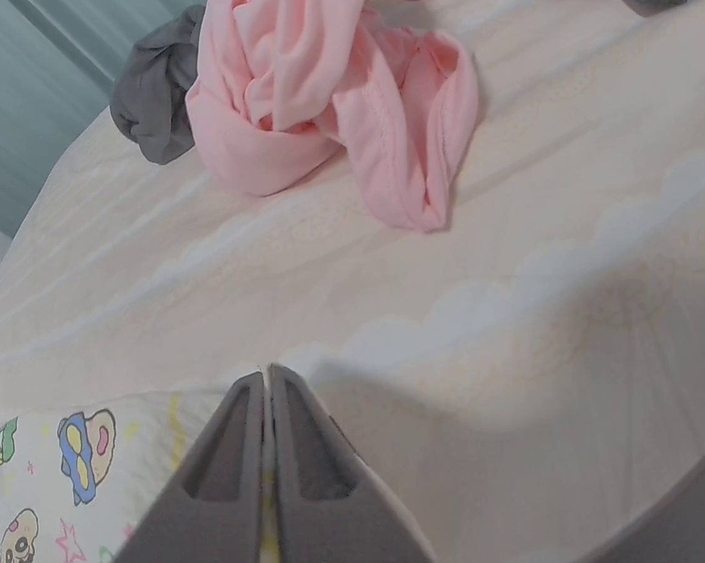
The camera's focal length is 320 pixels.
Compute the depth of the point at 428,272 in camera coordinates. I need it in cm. 11.2 cm.
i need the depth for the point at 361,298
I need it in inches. 4.7 in.
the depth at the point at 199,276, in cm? 16.2 cm.
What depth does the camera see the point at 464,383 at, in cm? 9.4 cm.
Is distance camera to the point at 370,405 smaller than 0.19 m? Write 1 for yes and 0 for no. 1
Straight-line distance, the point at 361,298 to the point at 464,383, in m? 0.044 m.
